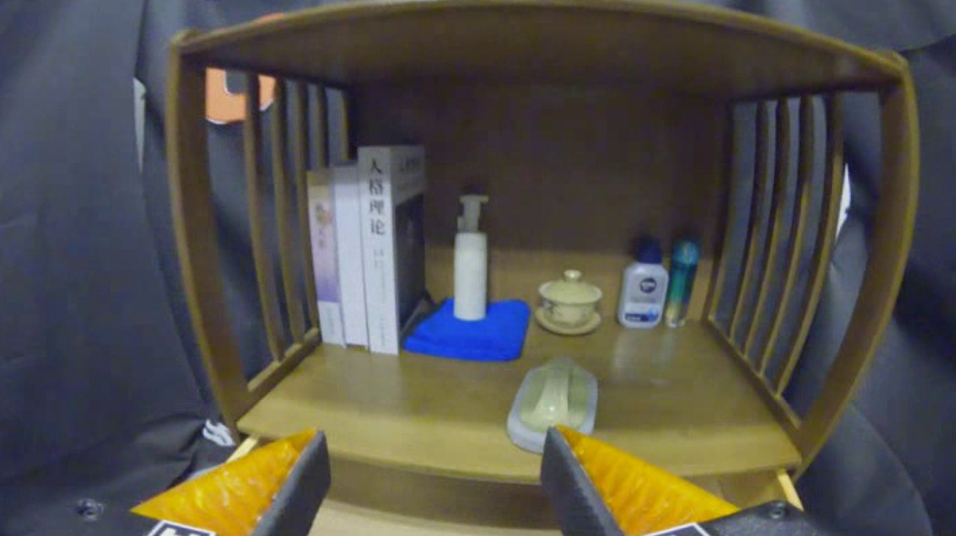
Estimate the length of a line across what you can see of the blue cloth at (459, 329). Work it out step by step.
True size ≈ 14.1 cm
Edge pixels: (413, 329), (526, 329)
Apparent size = 526 - 413 = 113 px
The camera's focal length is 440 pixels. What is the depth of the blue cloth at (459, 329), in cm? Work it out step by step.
Distance = focal length * true size / apparent size = 440 * 14.1 / 113 = 54.9 cm
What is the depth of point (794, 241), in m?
0.322
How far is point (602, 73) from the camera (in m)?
0.409
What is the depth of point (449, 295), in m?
0.643
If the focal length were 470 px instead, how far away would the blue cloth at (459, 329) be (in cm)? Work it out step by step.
Distance = focal length * true size / apparent size = 470 * 14.1 / 113 = 58.6 cm
